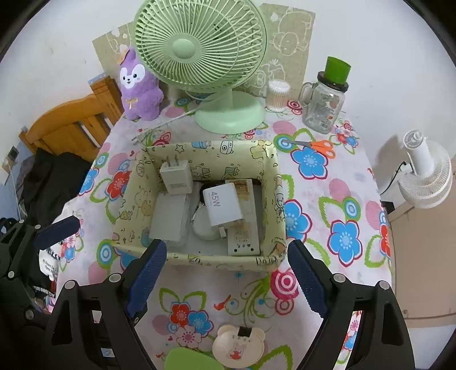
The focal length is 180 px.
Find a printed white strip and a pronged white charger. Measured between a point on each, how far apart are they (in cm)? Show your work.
Printed white strip: pixel (245, 236), depth ≈ 23.8 cm
Pronged white charger: pixel (177, 179), depth ≈ 24.2 cm
Offset across the image ≈ 12.5 cm
Depth offset = 24.2 − 23.8 = 0.4 cm
Distance = √(offset across the image² + depth offset²) = √(12.5² + 0.4²) = 12.5 cm
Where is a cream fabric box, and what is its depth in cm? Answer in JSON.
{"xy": [214, 260], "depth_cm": 15.7}
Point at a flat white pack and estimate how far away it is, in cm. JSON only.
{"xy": [170, 219], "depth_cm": 24.4}
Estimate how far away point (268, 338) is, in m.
0.188
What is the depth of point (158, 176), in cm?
27.4
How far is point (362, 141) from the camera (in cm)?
51.4
